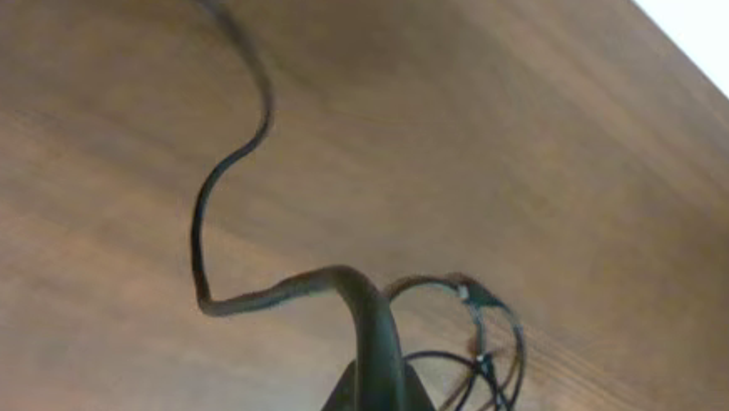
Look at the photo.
Need to know how much deeper the spot at pixel <689, 42> is than the spot at pixel <4, 296>. Answer: 24.3 cm
How far is it from the spot at pixel <706, 224> over to the spot at pixel <186, 306>? Answer: 63.7 cm
Camera distance of the spot at pixel <659, 321>? Answer: 65.6 cm
Is the spot at pixel <186, 306> nearer to the point the photo was taken from than the spot at pixel <659, 306>? Answer: yep
